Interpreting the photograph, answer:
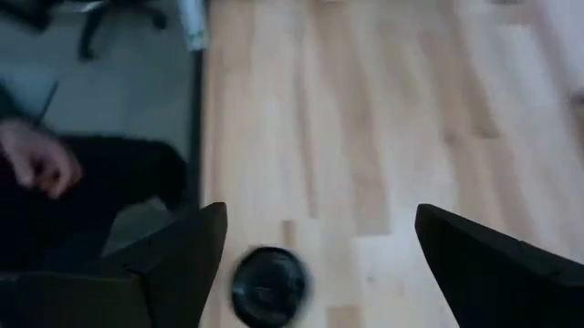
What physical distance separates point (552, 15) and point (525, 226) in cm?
34.3

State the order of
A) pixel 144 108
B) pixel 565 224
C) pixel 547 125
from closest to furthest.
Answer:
1. pixel 565 224
2. pixel 547 125
3. pixel 144 108

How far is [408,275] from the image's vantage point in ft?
1.122

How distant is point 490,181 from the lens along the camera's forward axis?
37.4 cm

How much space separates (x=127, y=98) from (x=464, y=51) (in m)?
1.400

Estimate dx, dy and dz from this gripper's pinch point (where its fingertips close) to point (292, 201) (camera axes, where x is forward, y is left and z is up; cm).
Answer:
(26.1, 1.4, -2.7)

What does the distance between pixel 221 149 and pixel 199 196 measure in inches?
2.62

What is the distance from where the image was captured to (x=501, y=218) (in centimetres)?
36.0

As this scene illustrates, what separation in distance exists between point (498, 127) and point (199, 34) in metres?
0.449

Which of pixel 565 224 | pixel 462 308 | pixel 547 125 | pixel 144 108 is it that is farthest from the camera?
pixel 144 108

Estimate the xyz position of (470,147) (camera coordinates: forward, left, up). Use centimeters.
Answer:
(38.9, -23.1, 2.4)

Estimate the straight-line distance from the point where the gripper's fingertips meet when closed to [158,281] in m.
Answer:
0.061

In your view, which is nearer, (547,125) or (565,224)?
(565,224)

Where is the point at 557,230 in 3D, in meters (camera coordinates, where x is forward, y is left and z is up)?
(0.354, -0.317, -0.078)

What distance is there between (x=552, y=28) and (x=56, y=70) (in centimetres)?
186.7

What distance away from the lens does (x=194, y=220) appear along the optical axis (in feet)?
0.288

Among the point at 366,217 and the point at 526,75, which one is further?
the point at 526,75

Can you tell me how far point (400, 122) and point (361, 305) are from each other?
0.778 ft

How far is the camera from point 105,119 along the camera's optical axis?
1334 mm

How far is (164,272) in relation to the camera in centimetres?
6.6

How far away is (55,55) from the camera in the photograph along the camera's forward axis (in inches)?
57.63

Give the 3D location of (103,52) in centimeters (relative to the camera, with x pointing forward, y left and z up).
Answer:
(146.5, 95.8, 56.6)

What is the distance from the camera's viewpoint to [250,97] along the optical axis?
0.416m

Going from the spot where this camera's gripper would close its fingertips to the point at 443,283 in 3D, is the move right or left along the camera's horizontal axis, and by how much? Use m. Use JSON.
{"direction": "right", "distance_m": 0.035}

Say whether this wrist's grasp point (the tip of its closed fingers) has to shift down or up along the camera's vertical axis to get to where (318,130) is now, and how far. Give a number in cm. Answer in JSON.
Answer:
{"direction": "up", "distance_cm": 6.5}

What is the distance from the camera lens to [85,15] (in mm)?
1530

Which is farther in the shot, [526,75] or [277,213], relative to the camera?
[526,75]
